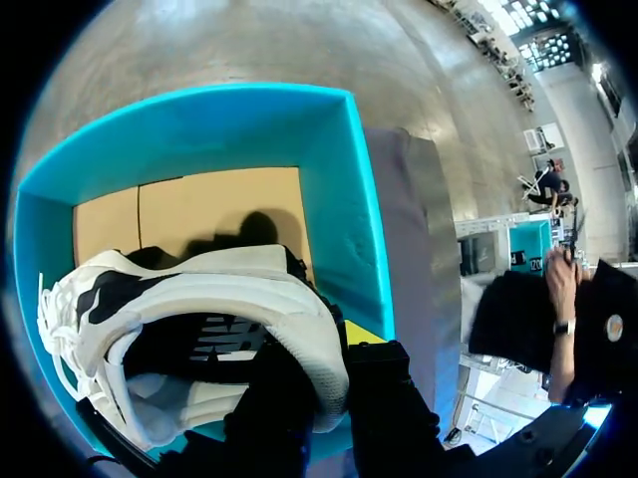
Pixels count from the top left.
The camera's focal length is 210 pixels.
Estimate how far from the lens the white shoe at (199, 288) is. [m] About 0.070 metres.
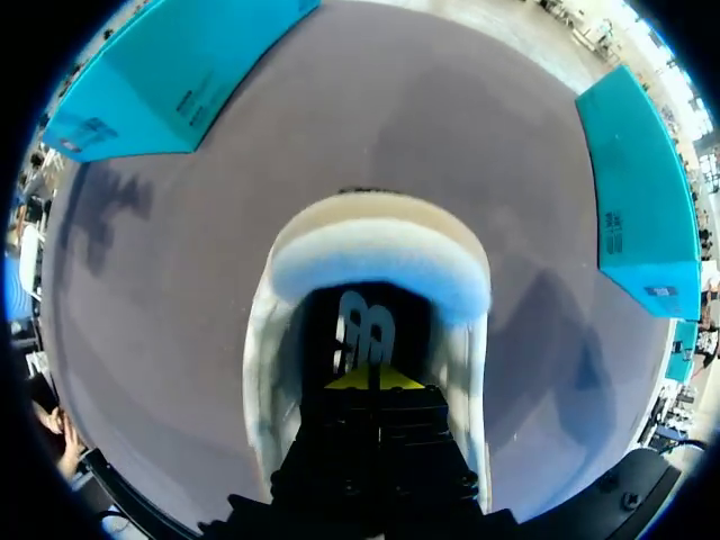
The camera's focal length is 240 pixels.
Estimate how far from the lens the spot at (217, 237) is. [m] About 0.139 metres.
